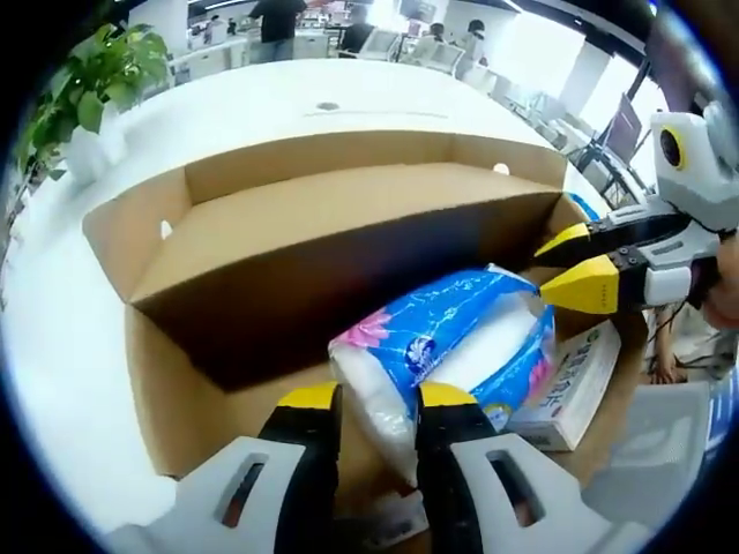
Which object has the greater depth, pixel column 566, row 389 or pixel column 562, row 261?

pixel column 562, row 261

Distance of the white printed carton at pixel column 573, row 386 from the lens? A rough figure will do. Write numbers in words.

ten centimetres

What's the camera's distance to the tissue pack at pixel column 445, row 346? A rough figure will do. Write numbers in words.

eleven centimetres

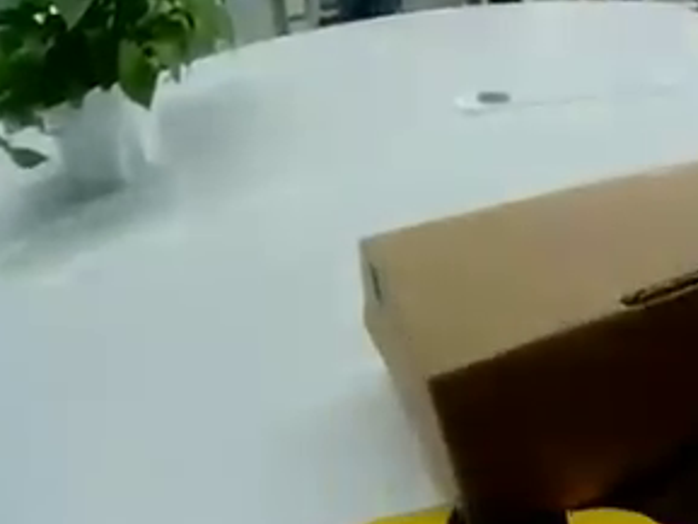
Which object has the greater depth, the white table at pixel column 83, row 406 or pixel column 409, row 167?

pixel column 409, row 167

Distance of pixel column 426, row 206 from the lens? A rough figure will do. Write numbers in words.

forty-one centimetres

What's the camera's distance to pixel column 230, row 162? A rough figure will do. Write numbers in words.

fifty-six centimetres

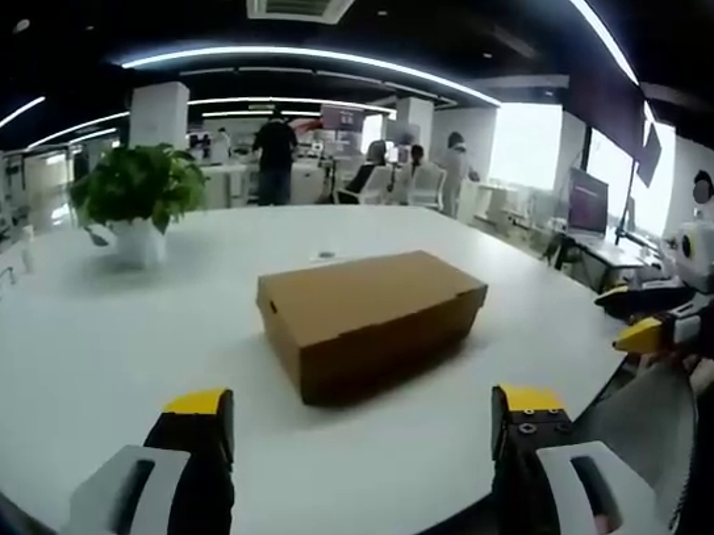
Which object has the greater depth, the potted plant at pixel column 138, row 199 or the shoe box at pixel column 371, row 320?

the potted plant

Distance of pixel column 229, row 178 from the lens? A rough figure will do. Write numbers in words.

three hundred five centimetres

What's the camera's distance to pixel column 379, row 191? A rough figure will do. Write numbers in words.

three hundred centimetres

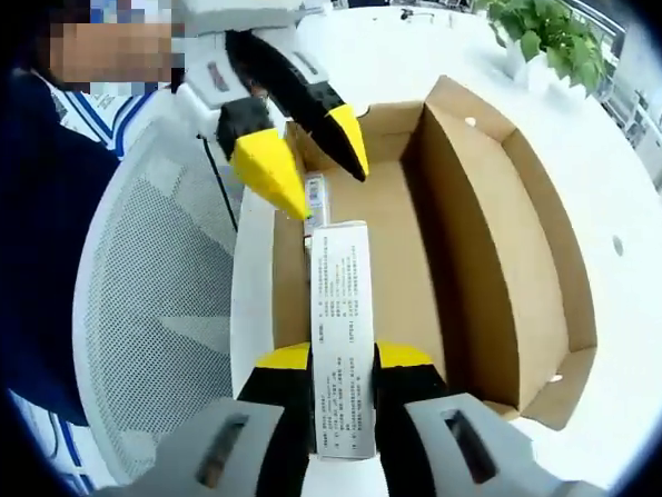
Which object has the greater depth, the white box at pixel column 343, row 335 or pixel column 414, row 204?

pixel column 414, row 204

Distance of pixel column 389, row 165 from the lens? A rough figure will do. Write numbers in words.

twenty-eight centimetres

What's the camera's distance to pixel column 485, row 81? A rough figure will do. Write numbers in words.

thirty-four centimetres

